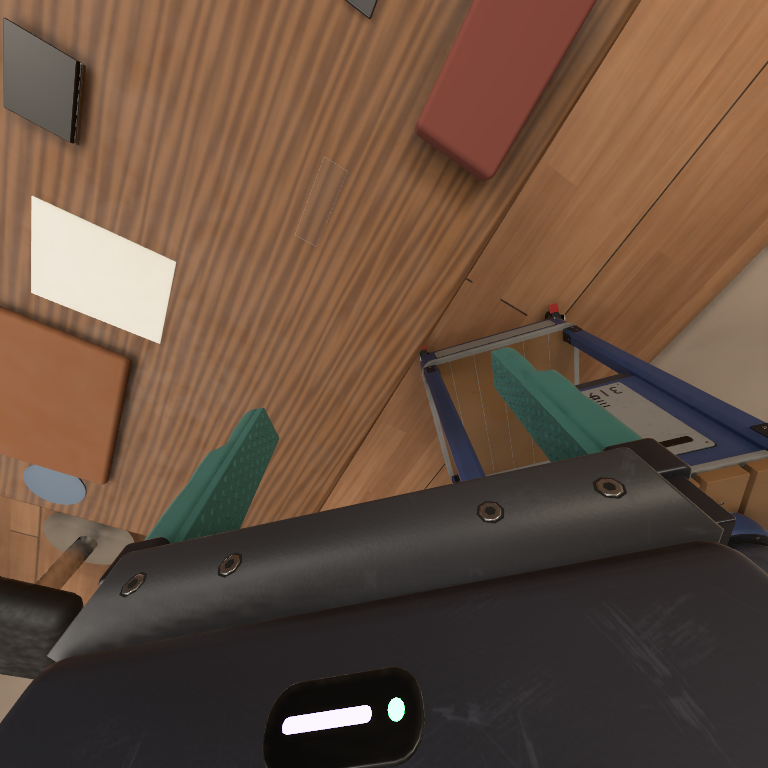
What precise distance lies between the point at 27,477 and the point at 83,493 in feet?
0.235

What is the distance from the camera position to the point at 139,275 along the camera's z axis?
326 mm

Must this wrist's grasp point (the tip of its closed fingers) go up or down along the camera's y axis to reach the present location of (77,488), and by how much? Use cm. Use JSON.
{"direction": "down", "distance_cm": 14.7}

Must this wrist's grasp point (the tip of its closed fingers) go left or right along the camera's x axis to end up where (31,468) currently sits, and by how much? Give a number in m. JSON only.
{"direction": "left", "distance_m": 0.493}

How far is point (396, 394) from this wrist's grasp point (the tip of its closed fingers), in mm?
1193

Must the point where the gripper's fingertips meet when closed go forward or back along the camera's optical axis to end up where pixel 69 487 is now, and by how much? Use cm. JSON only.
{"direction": "forward", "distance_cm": 30.2}

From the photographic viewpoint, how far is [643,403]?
68.3cm

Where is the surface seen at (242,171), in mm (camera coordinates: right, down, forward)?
(-131, -197, 289)

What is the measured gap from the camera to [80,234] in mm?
307

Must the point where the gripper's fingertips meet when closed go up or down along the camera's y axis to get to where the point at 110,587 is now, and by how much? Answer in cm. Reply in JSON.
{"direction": "down", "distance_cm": 3.5}

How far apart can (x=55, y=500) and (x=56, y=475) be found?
55 millimetres

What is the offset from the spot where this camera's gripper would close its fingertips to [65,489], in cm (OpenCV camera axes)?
(-46.5, 14.8, 30.4)

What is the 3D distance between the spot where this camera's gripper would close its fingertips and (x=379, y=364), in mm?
232

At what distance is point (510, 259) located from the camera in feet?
3.627

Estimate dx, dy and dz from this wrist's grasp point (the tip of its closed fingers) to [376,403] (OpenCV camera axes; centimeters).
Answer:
(-0.7, 1.9, 25.5)

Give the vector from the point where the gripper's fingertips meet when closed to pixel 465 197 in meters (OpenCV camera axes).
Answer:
(0.082, -0.189, 0.151)

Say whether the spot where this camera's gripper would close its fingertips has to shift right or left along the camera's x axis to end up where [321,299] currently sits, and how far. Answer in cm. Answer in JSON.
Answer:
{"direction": "left", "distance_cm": 6.7}

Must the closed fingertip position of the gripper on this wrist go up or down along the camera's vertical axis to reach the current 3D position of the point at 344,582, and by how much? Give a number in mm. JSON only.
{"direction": "down", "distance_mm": 26}

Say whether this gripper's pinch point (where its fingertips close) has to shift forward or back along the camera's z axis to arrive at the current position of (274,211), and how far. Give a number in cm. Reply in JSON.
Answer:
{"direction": "forward", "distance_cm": 15.2}
